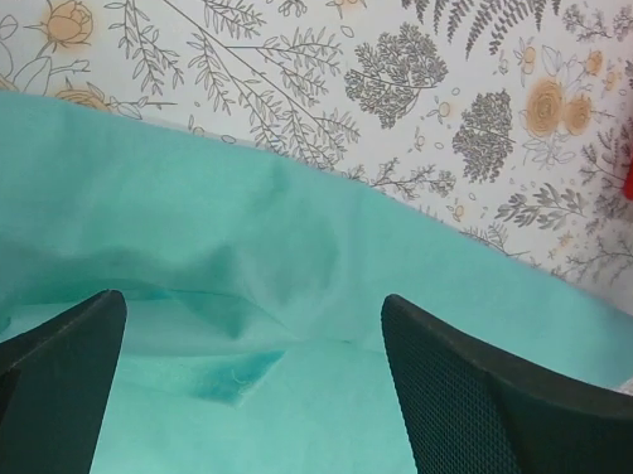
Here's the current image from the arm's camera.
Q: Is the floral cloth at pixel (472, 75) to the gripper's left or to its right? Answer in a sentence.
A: For alignment with the floral cloth at pixel (472, 75), the direction of travel is right.
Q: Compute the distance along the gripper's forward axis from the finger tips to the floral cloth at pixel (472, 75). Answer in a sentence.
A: The gripper's remaining advance to be level with the floral cloth at pixel (472, 75) is 0.202 metres.
